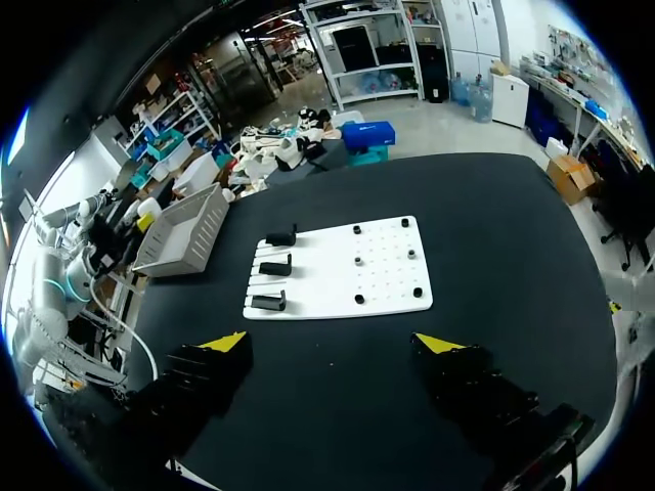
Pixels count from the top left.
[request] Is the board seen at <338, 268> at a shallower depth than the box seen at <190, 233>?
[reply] yes
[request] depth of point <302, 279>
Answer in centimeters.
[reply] 34
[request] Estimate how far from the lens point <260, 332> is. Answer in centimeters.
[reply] 32
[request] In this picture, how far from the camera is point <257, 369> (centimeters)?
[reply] 29
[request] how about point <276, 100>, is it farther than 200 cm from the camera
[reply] yes
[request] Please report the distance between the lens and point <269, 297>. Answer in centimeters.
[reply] 32
